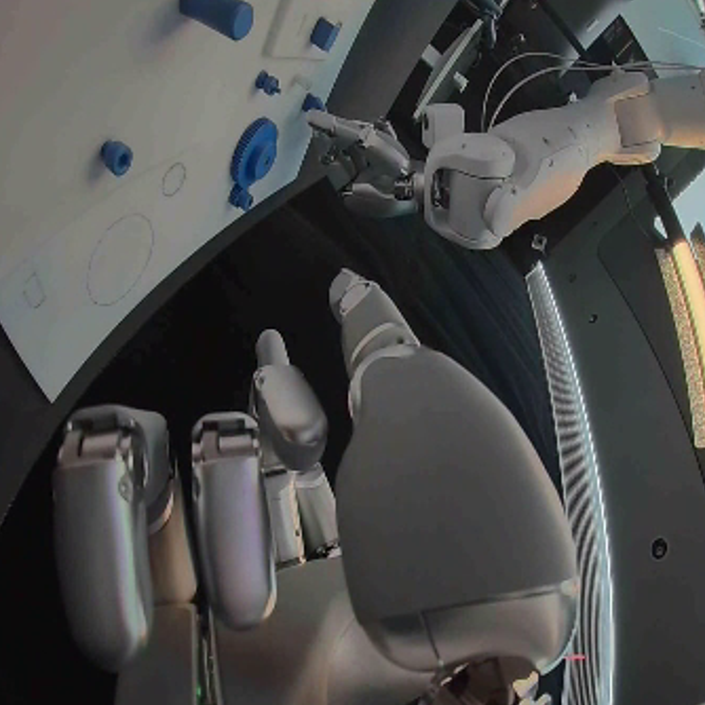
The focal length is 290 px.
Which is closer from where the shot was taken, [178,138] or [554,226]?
[178,138]

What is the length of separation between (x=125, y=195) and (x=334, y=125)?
0.228 m

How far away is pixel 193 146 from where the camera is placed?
0.177m

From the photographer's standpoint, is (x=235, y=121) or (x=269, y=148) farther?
(x=269, y=148)

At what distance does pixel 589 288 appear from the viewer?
1747mm

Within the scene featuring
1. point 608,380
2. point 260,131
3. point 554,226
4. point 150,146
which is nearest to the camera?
point 150,146

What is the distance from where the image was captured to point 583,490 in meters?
1.064

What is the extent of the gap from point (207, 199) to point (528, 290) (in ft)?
9.689

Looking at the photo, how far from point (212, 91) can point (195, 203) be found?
88 mm

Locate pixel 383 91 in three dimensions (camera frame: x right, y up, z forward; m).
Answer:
(0.064, 0.448, 0.520)

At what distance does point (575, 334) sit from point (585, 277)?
0.519m

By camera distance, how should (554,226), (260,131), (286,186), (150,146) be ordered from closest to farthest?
(150,146) < (260,131) < (286,186) < (554,226)

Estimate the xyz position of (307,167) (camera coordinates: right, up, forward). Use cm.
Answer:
(-7.5, 25.0, 44.2)

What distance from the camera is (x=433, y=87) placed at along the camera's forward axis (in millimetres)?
1372

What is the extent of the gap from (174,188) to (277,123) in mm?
138

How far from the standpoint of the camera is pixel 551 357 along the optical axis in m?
1.772

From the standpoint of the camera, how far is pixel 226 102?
179 mm

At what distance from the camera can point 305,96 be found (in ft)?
0.912

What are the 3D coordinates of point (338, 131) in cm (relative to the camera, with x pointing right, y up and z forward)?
(-1.5, 20.2, 29.2)

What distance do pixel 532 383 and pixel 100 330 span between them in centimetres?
192.4

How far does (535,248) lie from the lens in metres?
2.461

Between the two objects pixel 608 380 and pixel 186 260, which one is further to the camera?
pixel 608 380

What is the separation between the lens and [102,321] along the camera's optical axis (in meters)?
0.175
